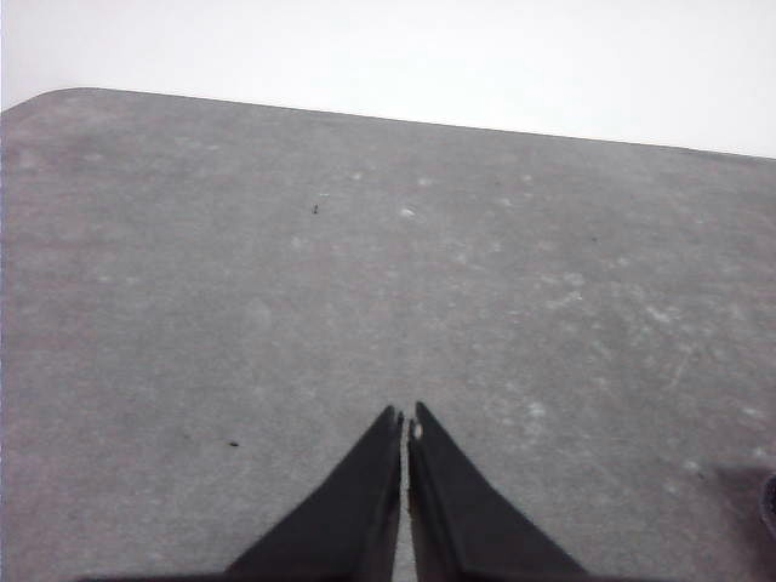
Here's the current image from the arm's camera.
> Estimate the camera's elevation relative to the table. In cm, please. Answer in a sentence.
It's 21 centimetres up.
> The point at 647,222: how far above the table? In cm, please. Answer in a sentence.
It's 0 centimetres up.
